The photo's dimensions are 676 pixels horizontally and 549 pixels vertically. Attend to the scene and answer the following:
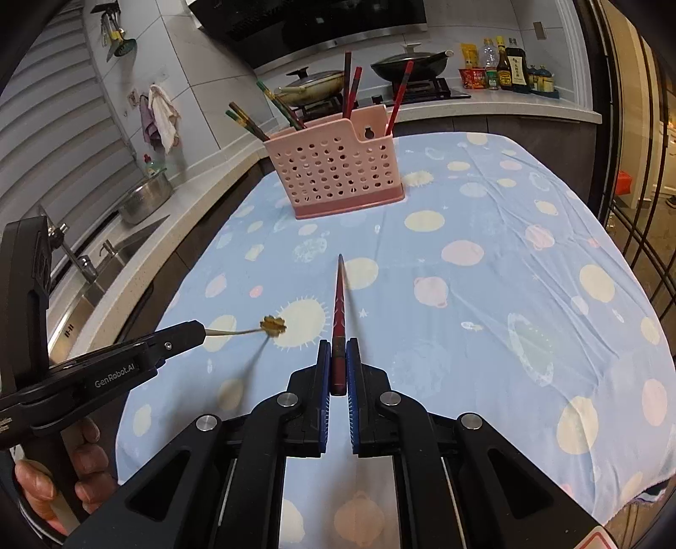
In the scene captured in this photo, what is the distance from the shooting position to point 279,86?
3.536 ft

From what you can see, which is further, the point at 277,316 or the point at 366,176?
the point at 366,176

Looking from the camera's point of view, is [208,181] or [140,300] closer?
[140,300]

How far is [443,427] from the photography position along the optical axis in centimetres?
6.4

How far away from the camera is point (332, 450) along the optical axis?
0.168 m

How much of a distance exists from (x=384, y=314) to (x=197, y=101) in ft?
3.246

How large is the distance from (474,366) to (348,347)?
0.129 m

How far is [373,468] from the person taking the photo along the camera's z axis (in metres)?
0.150

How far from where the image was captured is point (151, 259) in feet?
1.411

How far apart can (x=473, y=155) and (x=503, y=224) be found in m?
0.252

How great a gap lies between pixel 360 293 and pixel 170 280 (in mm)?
448

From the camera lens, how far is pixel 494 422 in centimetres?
14.5

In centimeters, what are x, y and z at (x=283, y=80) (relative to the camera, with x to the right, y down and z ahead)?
(-29.5, -107.1, 105.3)

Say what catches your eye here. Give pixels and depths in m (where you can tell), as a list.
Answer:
- sink [105,262]
- spoon [273,325]: 0.264 m
- dark red chopstick [339,308]

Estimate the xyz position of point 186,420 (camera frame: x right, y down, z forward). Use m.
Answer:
(-0.162, 0.145, 0.215)

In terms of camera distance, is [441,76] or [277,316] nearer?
[277,316]

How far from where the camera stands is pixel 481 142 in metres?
0.467

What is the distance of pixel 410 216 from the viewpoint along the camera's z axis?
1.123 ft
